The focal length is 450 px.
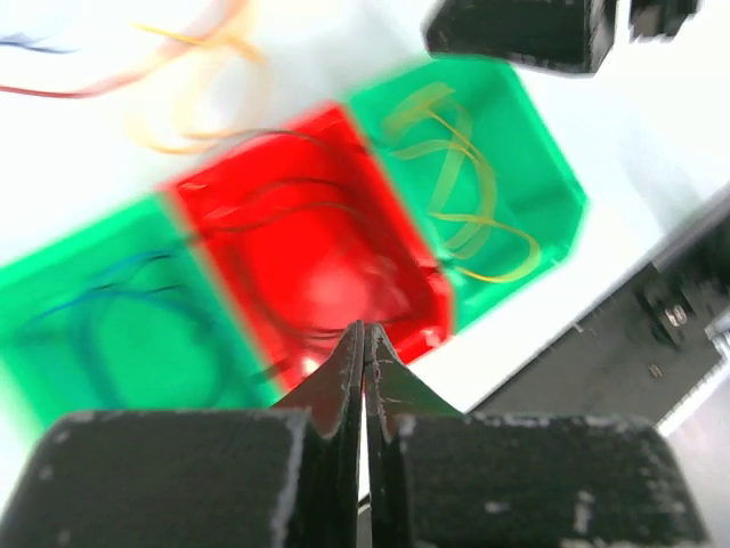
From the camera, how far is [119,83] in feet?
1.086

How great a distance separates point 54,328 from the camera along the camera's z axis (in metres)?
0.289

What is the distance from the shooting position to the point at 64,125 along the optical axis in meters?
0.321

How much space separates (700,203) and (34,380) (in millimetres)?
558

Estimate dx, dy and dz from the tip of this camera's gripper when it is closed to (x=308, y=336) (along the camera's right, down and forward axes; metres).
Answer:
(-0.044, 0.027, 0.191)

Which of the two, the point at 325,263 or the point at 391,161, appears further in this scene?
the point at 325,263

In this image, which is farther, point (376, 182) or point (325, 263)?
point (325, 263)

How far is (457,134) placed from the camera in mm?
378

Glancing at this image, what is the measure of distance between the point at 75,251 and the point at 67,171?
0.112 metres

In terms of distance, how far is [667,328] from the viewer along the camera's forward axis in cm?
40.2

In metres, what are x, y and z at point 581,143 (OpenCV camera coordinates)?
(0.197, -0.125, 0.410)

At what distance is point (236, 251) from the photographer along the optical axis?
0.325 m

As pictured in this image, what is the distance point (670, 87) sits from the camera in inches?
17.16

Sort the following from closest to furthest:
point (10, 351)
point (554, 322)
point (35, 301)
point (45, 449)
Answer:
point (45, 449) < point (10, 351) < point (35, 301) < point (554, 322)

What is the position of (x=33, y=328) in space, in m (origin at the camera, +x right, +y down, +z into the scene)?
(-0.203, 0.031, 0.267)

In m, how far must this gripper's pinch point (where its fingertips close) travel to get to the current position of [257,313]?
0.133

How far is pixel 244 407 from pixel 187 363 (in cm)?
5.2

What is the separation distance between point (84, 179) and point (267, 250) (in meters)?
0.140

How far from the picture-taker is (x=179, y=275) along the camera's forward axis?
1.055ft

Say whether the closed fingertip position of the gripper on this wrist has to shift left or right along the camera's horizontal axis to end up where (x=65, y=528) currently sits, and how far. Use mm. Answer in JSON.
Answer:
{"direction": "left", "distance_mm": 18}

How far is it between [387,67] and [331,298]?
0.201 meters

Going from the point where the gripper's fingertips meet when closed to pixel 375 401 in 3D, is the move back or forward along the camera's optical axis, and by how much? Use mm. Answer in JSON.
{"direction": "back", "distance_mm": 66}

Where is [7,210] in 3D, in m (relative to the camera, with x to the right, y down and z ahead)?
(-0.254, -0.047, 0.310)

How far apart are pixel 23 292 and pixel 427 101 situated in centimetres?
29.0

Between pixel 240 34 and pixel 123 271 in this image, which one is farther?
pixel 240 34

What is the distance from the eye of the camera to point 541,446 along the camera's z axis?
0.033 m

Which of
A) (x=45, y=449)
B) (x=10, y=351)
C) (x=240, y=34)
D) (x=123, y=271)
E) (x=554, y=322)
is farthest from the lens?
(x=554, y=322)
